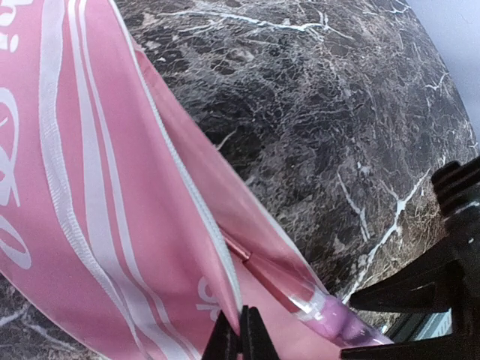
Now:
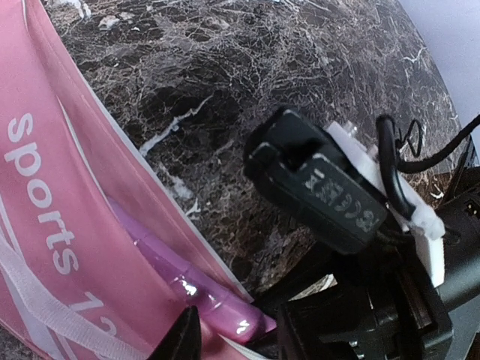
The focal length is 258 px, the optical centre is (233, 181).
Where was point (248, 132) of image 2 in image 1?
[269, 169]
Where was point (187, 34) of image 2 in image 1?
[212, 67]
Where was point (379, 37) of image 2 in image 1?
[402, 65]
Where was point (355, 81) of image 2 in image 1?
[377, 113]
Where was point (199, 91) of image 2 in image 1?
[223, 127]
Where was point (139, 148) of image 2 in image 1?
hidden
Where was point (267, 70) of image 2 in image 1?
[290, 104]
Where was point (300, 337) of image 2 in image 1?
on the gripper
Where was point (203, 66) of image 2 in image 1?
[227, 100]
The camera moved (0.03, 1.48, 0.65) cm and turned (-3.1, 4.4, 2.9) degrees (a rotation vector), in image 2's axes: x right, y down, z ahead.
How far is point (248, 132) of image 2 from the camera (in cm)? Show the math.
In image 1: (269, 169)
Lens distortion: small
Without the rotation = (269, 169) rotated by (3.1, -4.4, -2.9) degrees = (248, 154)
Disparity in y = 154 - 132 = 22 px
Pixels from centre = 154 - 181 = -27 px
Depth = (focal length · move down - pixels from centre · move ahead) / disparity = (258 · 1.48 - (-27) · 0.65) / 22 = (381.84 - (-17.55)) / 22 = 399.39 / 22 = 18.2 cm
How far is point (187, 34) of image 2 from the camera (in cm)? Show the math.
In image 1: (212, 67)
Lens distortion: too large to triangulate
Estimated depth ≈ 17.3 cm
